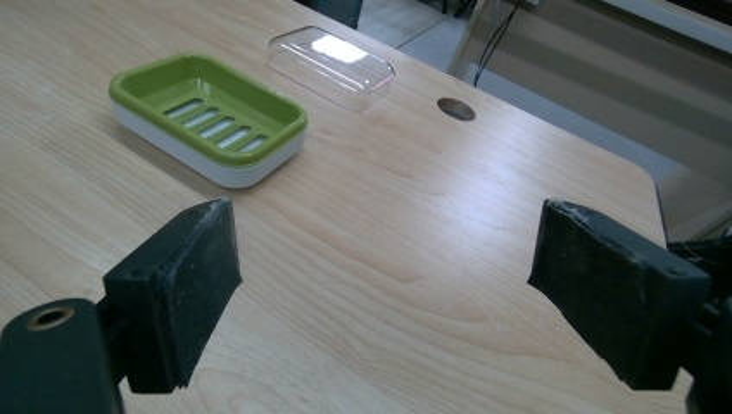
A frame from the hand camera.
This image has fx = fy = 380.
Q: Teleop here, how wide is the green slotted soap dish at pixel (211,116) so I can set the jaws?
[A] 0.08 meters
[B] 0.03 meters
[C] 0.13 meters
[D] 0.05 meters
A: C
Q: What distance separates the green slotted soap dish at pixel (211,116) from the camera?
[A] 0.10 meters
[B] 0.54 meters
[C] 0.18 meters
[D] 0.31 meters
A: D
